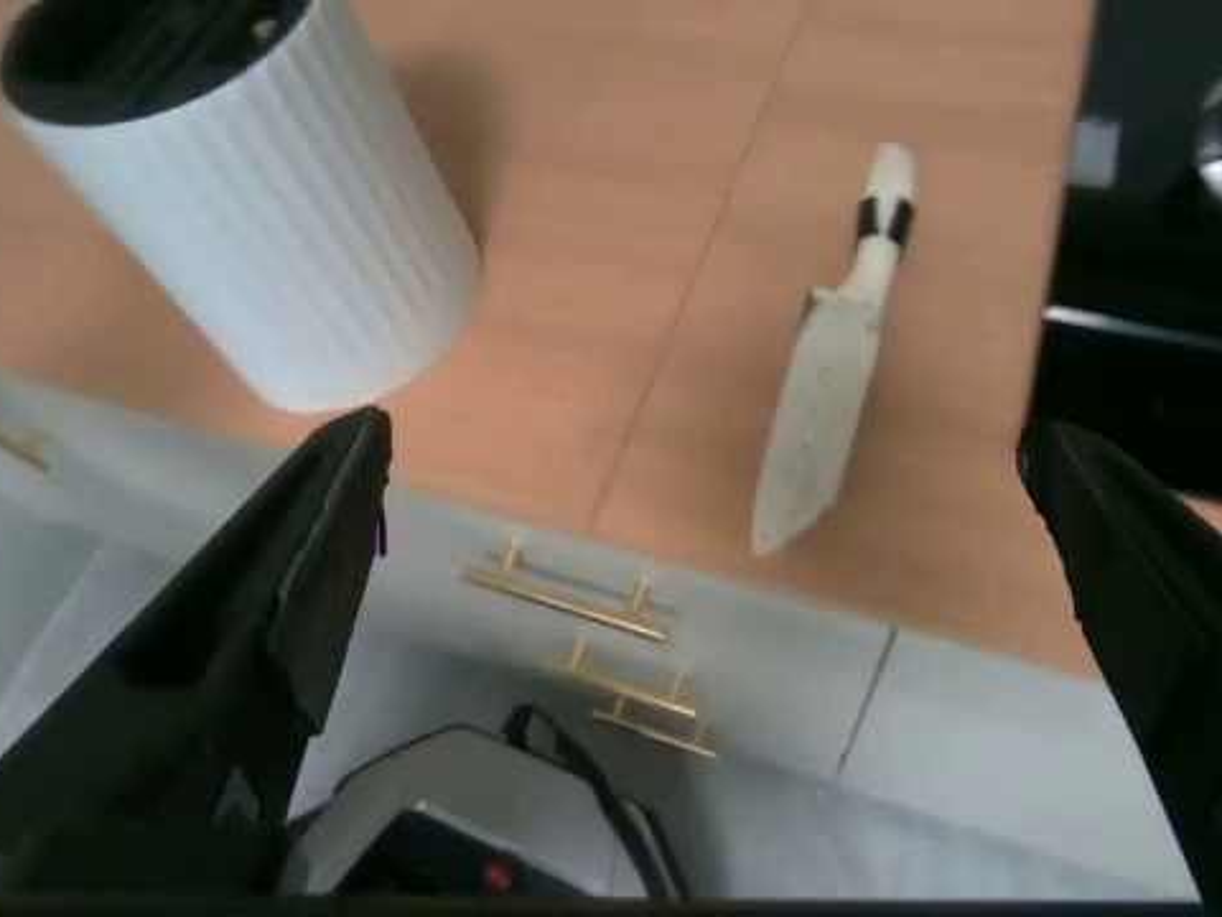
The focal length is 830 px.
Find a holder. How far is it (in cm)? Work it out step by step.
Location: (248, 205)
Opposite edges: (143, 263), (375, 56)
Size in the image = √((375 − 143)² + (263 − 56)²) = 311 px
Actual size ≈ 13.2 cm
Distance = focal length × actual size ÷ size in the image = 830 × 13.2 ÷ 311 = 35.2 cm
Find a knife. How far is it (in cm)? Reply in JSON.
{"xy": [831, 383], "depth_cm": 43.6}
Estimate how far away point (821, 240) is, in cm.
49.1
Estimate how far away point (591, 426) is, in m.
0.455
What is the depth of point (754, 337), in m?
0.467
